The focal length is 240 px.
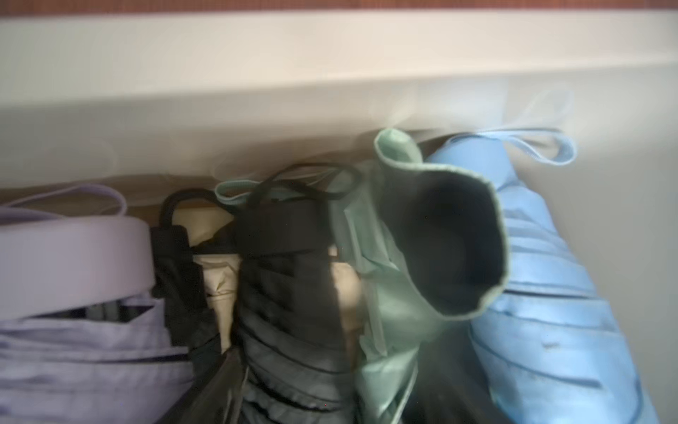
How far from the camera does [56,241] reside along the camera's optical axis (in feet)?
0.22

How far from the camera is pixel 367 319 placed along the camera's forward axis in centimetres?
12.6

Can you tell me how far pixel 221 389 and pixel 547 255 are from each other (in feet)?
0.42

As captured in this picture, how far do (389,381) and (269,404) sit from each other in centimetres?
5.5

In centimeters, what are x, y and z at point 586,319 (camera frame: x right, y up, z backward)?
(9.5, -3.5, -8.9)

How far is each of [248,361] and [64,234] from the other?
3.18 inches

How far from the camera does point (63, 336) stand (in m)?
0.07

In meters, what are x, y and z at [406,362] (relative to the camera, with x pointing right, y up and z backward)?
(0.033, -0.062, -0.109)

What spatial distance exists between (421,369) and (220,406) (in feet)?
0.25

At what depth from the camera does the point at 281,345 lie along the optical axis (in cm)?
10.9

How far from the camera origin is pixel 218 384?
7.5 cm

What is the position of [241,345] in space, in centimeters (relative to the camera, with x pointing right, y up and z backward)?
(-4.4, -5.7, -11.3)

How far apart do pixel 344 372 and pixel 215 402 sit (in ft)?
0.20

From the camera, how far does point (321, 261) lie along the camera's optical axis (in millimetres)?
120

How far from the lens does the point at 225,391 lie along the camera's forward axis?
0.260 ft

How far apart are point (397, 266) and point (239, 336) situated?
81mm

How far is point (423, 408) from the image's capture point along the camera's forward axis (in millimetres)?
94

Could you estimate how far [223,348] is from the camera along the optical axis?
0.408 feet
